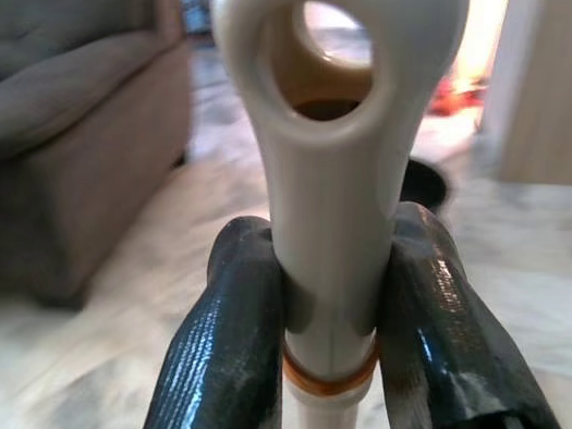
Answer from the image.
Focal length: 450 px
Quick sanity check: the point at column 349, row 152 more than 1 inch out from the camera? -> Yes
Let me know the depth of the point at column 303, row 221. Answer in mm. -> The camera is 69 millimeters from the point at column 303, row 221.
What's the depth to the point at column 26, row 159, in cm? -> Somewhere near 88.3 centimeters.
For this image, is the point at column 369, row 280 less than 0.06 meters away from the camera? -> No
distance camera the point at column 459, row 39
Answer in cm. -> Somewhere near 6.6 centimeters.
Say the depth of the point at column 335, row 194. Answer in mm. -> The point at column 335, row 194 sits about 64 millimeters away.
